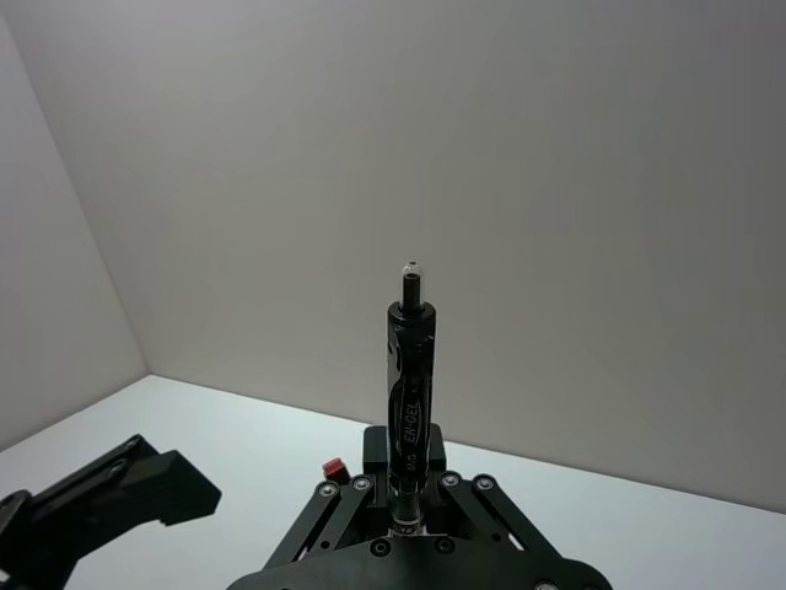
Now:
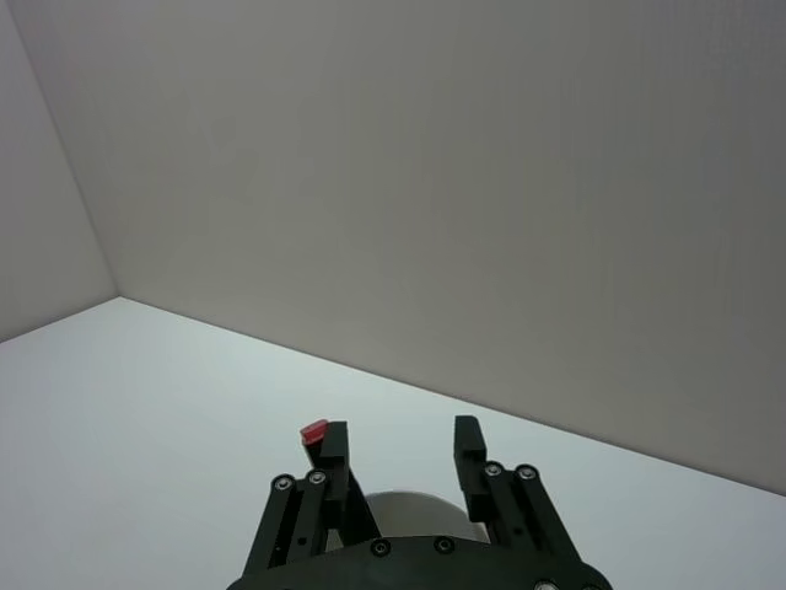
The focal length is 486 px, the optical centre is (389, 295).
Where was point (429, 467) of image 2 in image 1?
hidden
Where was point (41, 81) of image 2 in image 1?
[78, 200]
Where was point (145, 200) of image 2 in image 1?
[169, 291]
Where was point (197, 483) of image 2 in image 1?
[231, 529]
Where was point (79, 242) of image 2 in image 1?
[112, 330]
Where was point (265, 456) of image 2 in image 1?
[286, 501]
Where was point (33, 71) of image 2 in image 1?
[73, 192]
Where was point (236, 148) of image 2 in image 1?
[245, 246]
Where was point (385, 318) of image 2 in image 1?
[377, 376]
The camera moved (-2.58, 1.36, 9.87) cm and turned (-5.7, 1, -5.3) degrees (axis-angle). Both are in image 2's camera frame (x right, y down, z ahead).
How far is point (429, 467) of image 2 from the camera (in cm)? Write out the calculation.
In image 1: hidden, so can't triangulate
Depth by eye ≈ 38.1 cm
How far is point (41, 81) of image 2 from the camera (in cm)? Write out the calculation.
In image 1: (78, 200)
Lens distortion: small
Corrected for the turn = (78, 200) rotated by (5.7, -1, 5.3) degrees = (70, 117)
Disparity in y = 117 - 81 = 36 px
Pixels from centre = 117 - 295 = -178 px
Depth = (focal length · move down - pixels from centre · move ahead) / disparity = (486 · 1.36 - (-178) · 9.87) / 36 = (660.96 - (-1756.86)) / 36 = 2417.82 / 36 = 67.2 cm
